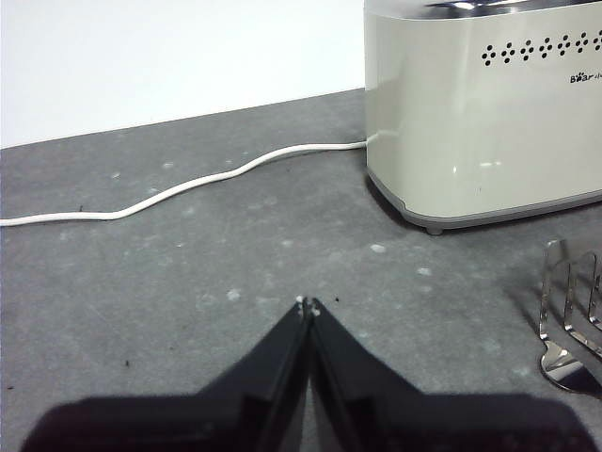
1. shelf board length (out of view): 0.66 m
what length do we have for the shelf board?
The shelf board is listed as 0.66 m long.
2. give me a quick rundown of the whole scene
A cream-coloured toaster sits on a speckled dark grey surface at the upper right, with a white cord running off to the left. A metal utensil with several prongs or loops is partly visible at the right edge. The dark gripper fingers come in from the bottom, and the background is plain white.
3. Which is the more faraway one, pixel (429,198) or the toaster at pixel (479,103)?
That's pixel (429,198).
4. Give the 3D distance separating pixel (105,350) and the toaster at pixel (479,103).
roughly 0.306 m
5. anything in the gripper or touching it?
No, it doesn't appear to be holding or touching anything.
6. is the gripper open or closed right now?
It looks closed, with the dark fingertips together.
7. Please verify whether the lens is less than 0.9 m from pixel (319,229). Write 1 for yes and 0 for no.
1
